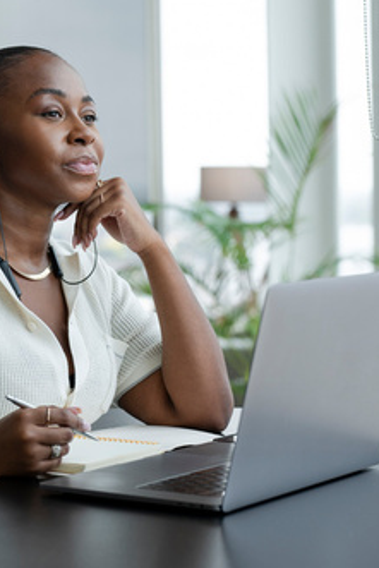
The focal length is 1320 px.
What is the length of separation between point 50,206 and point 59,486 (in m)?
0.73

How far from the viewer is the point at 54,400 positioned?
202 cm

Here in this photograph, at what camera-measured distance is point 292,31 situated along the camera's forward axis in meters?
7.91

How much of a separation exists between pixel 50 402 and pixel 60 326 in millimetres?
184

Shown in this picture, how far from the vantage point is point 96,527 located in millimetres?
1357

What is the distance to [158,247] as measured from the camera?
7.46ft

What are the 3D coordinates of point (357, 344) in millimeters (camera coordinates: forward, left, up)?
(1522, -192, -68)

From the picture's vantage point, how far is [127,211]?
7.38 feet

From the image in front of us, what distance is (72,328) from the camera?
7.01ft

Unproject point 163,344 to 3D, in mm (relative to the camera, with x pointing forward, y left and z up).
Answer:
(2256, 44, -102)

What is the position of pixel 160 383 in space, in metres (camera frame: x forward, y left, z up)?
(2.32, 0.05, -0.17)

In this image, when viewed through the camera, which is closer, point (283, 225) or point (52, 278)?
point (52, 278)

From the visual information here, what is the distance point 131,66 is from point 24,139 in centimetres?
858

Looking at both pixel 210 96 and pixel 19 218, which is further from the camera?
pixel 210 96

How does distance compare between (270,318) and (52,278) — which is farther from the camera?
(52,278)

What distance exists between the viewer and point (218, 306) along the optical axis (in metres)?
6.92

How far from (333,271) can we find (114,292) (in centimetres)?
421

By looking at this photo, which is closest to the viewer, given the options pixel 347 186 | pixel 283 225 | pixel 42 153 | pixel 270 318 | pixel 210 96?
pixel 270 318

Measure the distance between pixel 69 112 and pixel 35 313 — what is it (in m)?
0.34

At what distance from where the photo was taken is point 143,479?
1566 millimetres

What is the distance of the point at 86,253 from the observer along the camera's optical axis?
7.51 ft

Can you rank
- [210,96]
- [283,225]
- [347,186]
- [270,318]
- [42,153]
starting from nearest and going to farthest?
[270,318] → [42,153] → [283,225] → [347,186] → [210,96]

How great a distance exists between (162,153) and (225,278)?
3.78 metres
